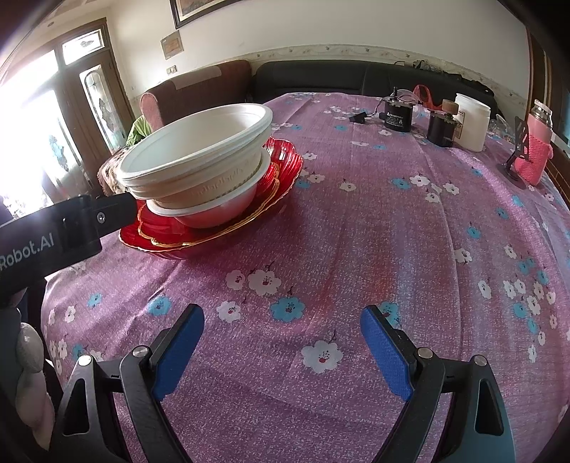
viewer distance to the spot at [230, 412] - 10.6 cm
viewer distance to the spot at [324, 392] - 11.1 cm
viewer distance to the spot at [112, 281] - 18.6 cm
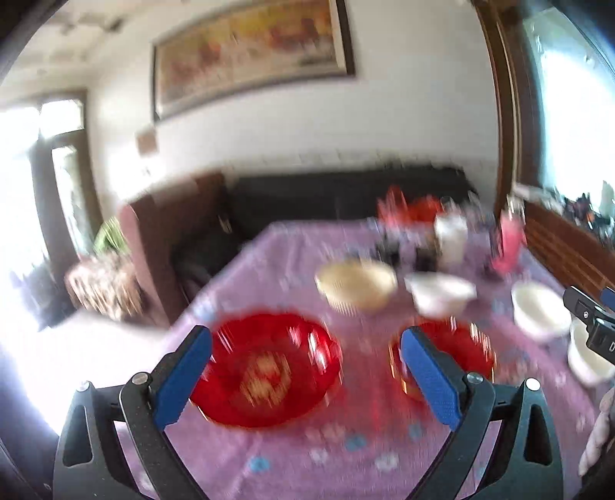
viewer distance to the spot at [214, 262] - 132.7 cm
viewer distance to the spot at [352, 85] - 138.8 cm
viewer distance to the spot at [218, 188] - 174.7 cm
